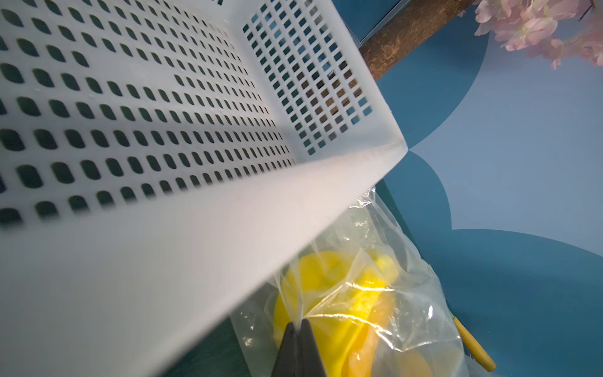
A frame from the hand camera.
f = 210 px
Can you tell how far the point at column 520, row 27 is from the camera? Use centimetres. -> About 26.2 cm.
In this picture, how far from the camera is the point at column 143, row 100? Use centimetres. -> About 12.9 cm.
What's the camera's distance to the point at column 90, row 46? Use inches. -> About 4.6 in.
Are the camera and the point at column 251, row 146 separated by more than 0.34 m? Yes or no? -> No.
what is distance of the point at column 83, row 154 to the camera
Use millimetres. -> About 97 mm.
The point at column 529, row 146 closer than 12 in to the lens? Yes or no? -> No.
